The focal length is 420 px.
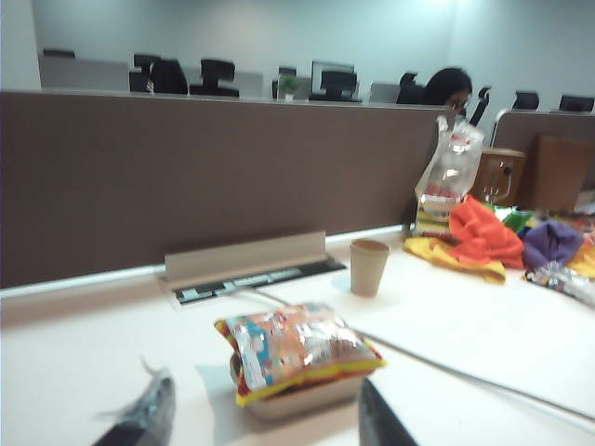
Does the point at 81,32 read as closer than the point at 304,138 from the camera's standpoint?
No

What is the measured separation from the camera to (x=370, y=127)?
0.978 metres

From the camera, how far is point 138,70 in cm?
377.2

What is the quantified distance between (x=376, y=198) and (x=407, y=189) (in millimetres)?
107

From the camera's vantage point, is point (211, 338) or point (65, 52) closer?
point (211, 338)

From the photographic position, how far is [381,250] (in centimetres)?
81.3

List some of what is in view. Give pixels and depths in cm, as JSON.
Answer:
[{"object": "bag", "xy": [453, 169], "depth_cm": 106.9}]

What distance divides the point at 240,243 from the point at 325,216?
233 mm

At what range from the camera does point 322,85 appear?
330.3 cm

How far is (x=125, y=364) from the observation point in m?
0.588

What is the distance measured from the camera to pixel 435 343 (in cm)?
69.2

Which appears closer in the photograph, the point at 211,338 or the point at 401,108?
the point at 211,338

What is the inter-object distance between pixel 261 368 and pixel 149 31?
399.7 cm

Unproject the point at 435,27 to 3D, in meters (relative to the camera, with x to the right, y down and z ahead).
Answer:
(1.496, -2.266, 4.880)

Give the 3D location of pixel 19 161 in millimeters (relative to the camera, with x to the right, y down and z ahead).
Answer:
(-437, -96, 646)

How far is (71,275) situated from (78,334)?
150mm

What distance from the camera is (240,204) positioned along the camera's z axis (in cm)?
87.3

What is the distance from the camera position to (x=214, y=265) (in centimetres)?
85.4
